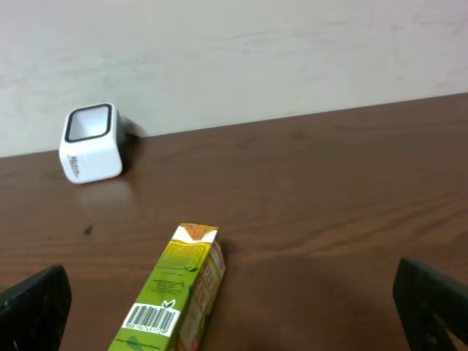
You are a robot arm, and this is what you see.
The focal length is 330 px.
Query: In image space from the wrist cam, does the gripper go up or down toward the barcode at column 150, row 318?
Result: down
Query: Tell me the sideways offset of the barcode at column 150, row 318 relative to the end effector. Report lengths in mm. Digits only. Positive means right.
Result: -51
Query: What's the approach-axis offset to the barcode at column 150, row 318 from the fingertips (mm)? Digits only.
Result: 85
